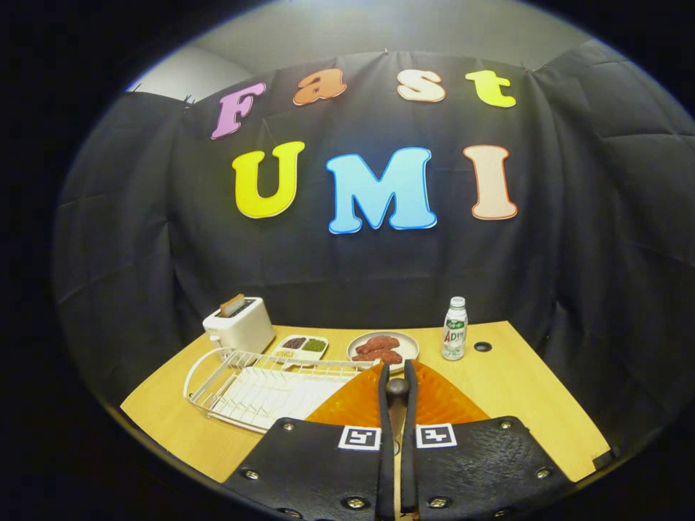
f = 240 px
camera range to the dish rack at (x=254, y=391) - 0.472 metres.
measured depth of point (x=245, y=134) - 0.789 metres.
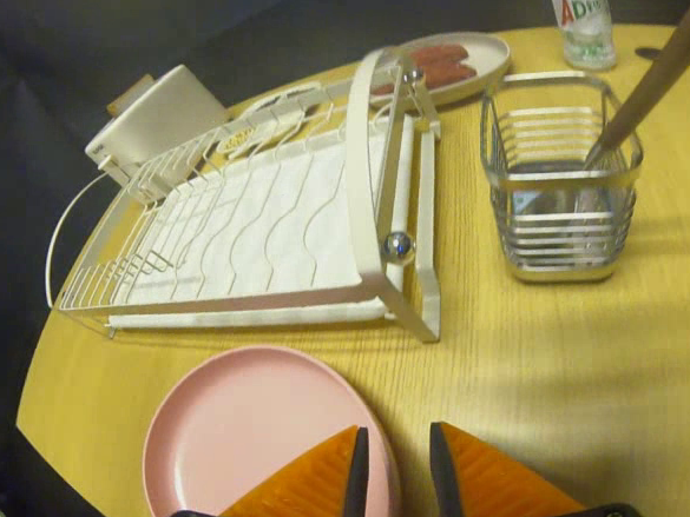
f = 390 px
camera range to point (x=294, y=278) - 0.298 metres.
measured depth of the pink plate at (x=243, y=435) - 0.217 metres.
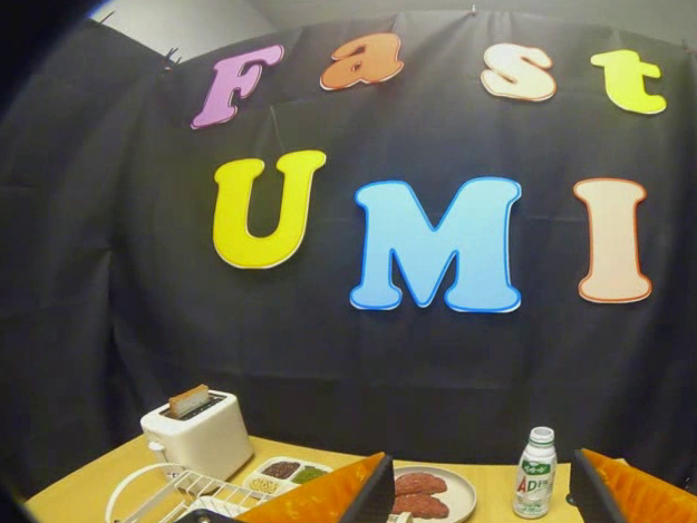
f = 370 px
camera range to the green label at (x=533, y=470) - 0.385 metres.
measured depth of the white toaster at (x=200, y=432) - 0.557 metres.
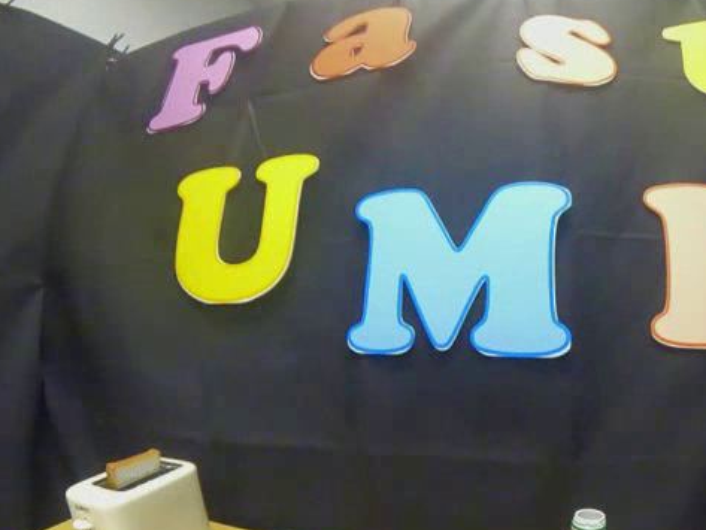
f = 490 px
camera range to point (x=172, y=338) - 0.906 metres.
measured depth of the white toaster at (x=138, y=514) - 0.546 metres.
